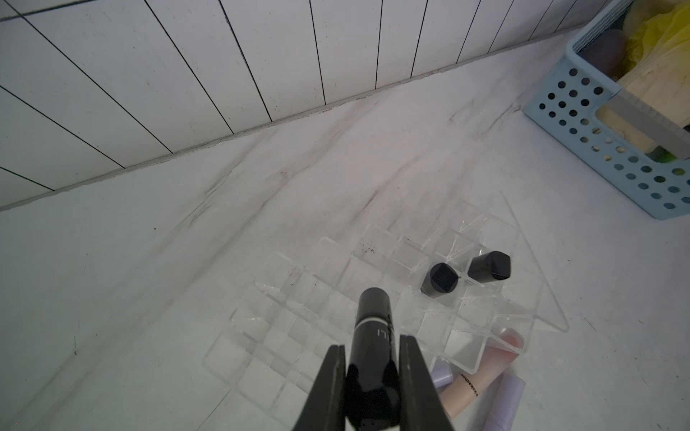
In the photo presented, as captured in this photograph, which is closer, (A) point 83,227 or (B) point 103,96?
(B) point 103,96

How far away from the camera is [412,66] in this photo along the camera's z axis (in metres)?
0.332

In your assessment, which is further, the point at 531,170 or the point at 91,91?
the point at 531,170

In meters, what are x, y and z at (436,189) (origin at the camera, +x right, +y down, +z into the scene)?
(0.089, -0.028, 0.273)

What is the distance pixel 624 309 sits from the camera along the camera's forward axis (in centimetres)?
23.9

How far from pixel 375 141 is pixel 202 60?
7.43 inches

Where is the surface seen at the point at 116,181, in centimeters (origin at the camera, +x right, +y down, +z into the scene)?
(-26.7, -3.6, 26.8)

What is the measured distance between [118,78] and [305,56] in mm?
172

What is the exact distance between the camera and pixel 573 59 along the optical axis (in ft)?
0.775

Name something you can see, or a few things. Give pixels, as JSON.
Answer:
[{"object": "glossy black cylindrical lipstick", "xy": [371, 310]}, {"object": "clear plastic organizer", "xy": [332, 257]}]

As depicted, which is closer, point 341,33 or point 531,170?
point 341,33

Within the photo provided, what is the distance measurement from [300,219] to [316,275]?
0.059 metres

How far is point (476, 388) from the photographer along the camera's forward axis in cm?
20.4

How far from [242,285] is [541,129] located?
385mm

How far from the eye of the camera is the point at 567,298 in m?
0.240

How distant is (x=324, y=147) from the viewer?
0.288 meters

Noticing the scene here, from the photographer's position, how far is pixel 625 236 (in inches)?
10.32

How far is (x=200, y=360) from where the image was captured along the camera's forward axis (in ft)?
0.705
